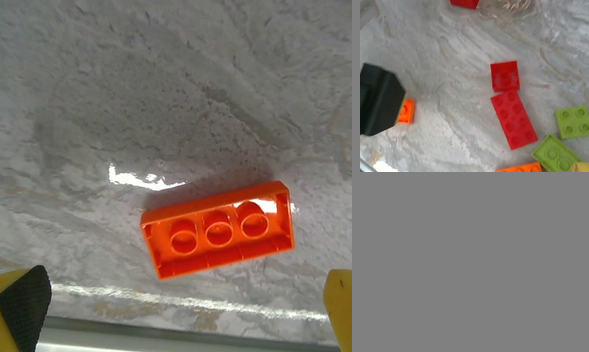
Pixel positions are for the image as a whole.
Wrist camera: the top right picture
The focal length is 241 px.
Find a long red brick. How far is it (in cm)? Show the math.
Location: (514, 118)
Edges: (502, 92), (524, 145)
Size in pixels = sqrt((524 - 502)**2 + (145 - 92)**2) = 57 px
Real size ~ 6.2 cm
Depth = focal length * real size / size in pixels = 241 * 6.2 / 57 = 26.2 cm
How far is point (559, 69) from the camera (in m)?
0.290
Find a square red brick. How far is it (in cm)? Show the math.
Location: (505, 76)
Edges: (503, 62), (507, 90)
Size in pixels = sqrt((507 - 503)**2 + (90 - 62)**2) = 28 px
Real size ~ 3.4 cm
Depth = focal length * real size / size in pixels = 241 * 3.4 / 28 = 29.3 cm
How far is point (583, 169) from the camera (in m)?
0.084
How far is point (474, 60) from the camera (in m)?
0.320
